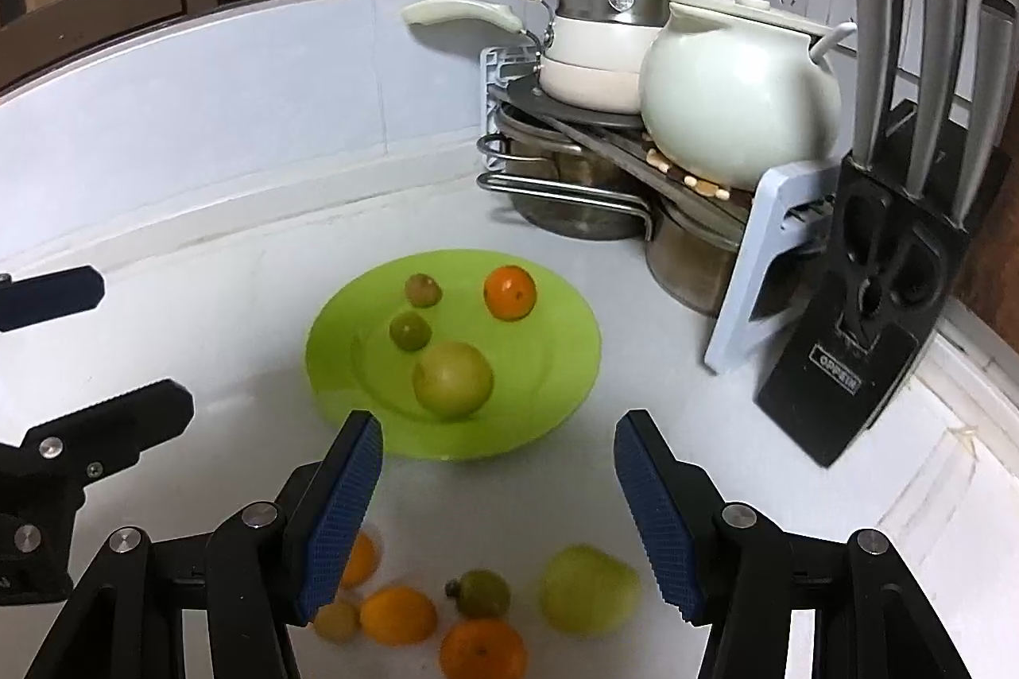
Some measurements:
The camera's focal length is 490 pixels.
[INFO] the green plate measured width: 21.5 centimetres
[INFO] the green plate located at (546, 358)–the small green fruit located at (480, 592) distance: 18.3 centimetres
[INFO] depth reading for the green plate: 35.4 centimetres
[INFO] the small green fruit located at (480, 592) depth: 20.4 centimetres
